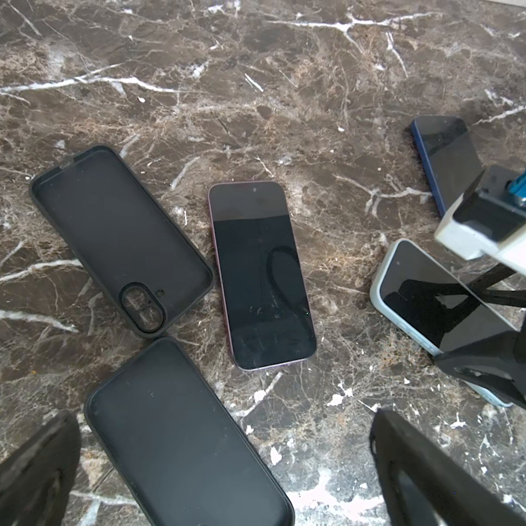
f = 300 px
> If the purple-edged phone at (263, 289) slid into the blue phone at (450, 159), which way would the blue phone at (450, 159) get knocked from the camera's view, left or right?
right
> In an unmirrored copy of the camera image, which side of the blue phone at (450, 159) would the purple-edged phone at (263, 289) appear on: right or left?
left
